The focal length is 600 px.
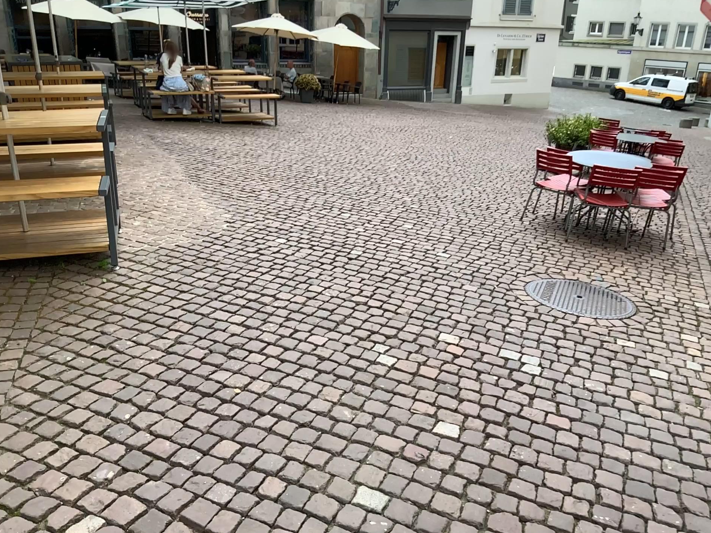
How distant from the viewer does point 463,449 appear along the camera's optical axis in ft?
8.05

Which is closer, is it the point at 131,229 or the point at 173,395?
the point at 173,395

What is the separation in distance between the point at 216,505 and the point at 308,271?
7.82 ft

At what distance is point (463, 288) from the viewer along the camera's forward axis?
4.24 meters

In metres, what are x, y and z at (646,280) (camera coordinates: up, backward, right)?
(-0.11, -4.70, 2.28)

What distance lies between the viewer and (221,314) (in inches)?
139

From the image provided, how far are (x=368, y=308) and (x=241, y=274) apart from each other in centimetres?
98

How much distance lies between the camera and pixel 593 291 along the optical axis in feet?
14.5

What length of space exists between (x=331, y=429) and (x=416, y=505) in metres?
0.54

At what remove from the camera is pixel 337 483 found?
2.19 metres

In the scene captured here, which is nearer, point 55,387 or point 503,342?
point 55,387

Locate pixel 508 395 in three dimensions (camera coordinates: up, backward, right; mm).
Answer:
(-629, -2922, 746)

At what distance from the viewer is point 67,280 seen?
3.77m

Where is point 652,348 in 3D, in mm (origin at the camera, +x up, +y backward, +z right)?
(-500, -3694, 1822)

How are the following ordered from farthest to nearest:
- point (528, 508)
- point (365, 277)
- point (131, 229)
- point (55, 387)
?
point (131, 229) → point (365, 277) → point (55, 387) → point (528, 508)

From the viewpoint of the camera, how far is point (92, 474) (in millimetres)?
2146

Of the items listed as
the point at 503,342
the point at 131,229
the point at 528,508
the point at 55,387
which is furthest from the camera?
the point at 131,229

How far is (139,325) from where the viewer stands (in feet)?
10.8

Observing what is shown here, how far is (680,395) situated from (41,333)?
333 centimetres

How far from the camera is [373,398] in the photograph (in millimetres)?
2784

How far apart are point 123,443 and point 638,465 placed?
209 cm

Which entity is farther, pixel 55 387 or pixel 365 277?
pixel 365 277

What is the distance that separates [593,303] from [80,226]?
344cm
